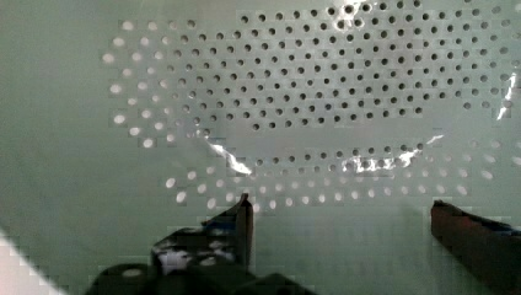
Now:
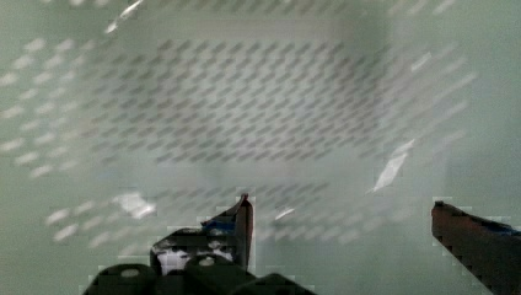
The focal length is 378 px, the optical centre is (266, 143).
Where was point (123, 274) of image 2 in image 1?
on the gripper
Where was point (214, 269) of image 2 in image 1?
on the gripper
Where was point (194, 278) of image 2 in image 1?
on the gripper
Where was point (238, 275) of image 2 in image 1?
on the gripper
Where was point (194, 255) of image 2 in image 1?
on the gripper
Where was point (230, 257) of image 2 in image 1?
on the gripper
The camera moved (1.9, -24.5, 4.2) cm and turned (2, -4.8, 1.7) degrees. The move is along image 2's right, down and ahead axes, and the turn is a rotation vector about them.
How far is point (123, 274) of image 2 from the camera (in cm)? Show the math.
In image 1: it moves with the camera, so can't triangulate
Depth by eye ≈ 9.6 cm
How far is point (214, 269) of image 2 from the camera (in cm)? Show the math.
In image 1: it moves with the camera, so can't triangulate
Depth by eye ≈ 9.9 cm
